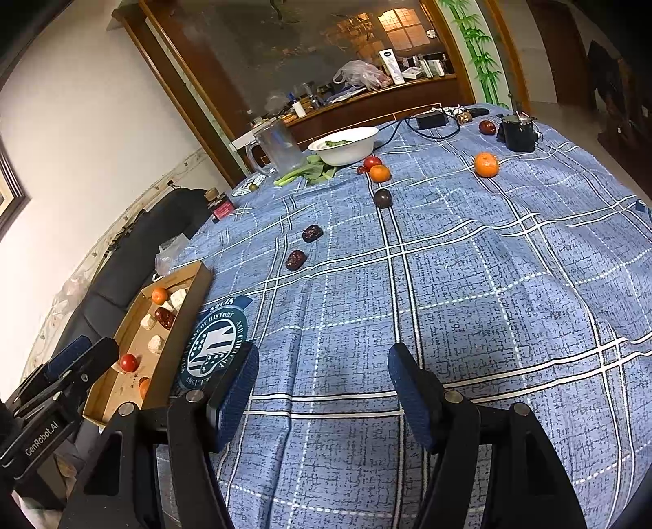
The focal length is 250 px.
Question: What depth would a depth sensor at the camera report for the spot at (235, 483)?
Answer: around 14.0 cm

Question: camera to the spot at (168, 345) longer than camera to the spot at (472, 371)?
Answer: yep

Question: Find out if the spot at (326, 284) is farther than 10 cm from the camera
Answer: yep

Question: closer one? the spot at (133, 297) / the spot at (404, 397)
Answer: the spot at (404, 397)

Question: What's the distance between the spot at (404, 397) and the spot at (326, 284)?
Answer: around 18.6 cm

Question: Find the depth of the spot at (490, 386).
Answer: around 12.3 cm

